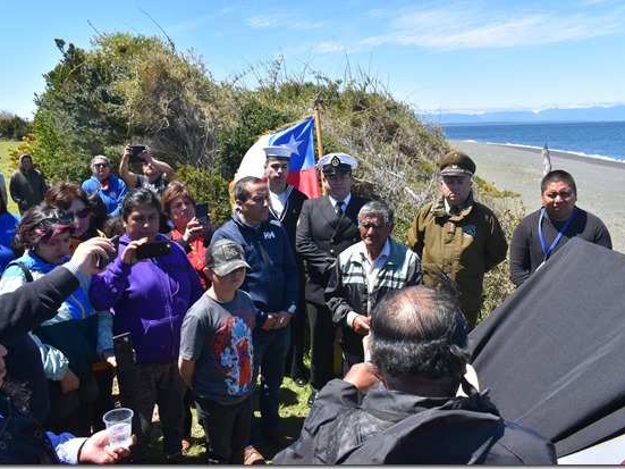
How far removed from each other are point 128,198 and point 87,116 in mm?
9723

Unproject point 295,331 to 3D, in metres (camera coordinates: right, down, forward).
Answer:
(-0.19, 1.07, 5.64)

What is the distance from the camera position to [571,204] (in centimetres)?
424

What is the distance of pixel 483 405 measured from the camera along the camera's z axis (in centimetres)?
152

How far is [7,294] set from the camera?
2181 millimetres

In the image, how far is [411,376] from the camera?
1.64 m

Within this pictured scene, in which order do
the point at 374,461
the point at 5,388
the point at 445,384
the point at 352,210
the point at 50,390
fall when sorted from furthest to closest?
the point at 352,210, the point at 50,390, the point at 5,388, the point at 445,384, the point at 374,461

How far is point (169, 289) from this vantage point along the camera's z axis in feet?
11.8

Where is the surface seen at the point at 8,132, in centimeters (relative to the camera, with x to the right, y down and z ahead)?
(-2442, -820, 4089)

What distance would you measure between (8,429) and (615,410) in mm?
2038

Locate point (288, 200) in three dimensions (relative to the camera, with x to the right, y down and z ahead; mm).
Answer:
(-253, -362, 5421)

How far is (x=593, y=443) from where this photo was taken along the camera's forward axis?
1644mm

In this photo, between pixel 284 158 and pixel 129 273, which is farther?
pixel 284 158

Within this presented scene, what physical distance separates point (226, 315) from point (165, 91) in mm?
9851

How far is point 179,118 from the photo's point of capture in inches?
469

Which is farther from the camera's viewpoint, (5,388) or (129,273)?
(129,273)

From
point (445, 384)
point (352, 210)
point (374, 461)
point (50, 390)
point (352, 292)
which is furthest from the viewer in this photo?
point (352, 210)

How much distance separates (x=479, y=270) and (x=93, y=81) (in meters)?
11.1

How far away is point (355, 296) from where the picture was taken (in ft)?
13.0

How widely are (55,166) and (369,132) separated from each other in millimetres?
7841

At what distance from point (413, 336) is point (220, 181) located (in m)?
6.26

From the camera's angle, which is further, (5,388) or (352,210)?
(352,210)

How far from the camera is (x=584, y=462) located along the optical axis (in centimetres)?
160
